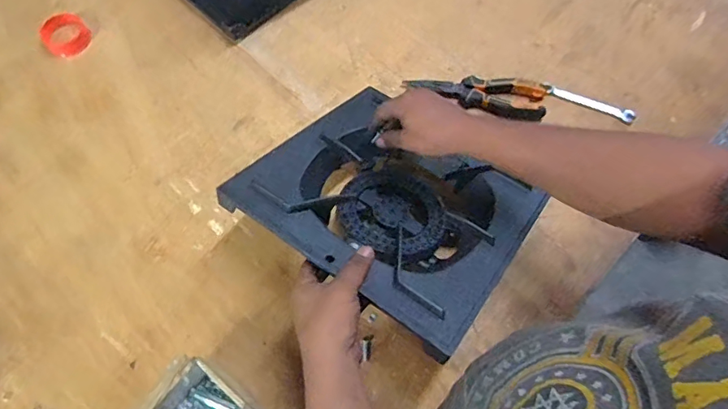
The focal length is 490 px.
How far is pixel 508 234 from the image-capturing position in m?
0.548

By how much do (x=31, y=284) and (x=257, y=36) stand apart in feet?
1.550

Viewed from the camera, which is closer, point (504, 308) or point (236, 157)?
point (504, 308)

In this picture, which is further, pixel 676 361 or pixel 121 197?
pixel 121 197

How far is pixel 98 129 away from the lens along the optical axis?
27.87 inches

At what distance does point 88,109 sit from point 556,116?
699 mm

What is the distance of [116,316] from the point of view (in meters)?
0.603

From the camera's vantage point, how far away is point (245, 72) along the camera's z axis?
29.16 inches

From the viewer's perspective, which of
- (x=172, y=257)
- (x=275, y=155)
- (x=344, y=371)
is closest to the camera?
(x=344, y=371)

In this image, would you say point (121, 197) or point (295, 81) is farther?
point (295, 81)

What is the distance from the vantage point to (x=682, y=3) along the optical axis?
823mm

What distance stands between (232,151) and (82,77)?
27.1 centimetres

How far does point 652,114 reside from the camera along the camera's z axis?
728 mm

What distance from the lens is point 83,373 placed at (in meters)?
0.574

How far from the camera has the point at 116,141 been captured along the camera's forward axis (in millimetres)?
701

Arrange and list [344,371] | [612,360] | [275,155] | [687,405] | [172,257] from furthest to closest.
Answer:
[172,257], [275,155], [344,371], [612,360], [687,405]

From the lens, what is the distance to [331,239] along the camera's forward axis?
50.8 centimetres

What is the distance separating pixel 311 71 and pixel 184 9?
0.238m

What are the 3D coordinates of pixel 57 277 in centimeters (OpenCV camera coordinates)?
(-39.3, 9.3, 62.2)

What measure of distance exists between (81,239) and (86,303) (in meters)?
0.087

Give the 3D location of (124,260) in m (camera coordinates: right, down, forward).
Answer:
(-0.312, 0.074, 0.632)

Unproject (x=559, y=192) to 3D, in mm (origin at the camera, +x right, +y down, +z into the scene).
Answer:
(197, -12, 488)

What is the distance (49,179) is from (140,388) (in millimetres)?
321
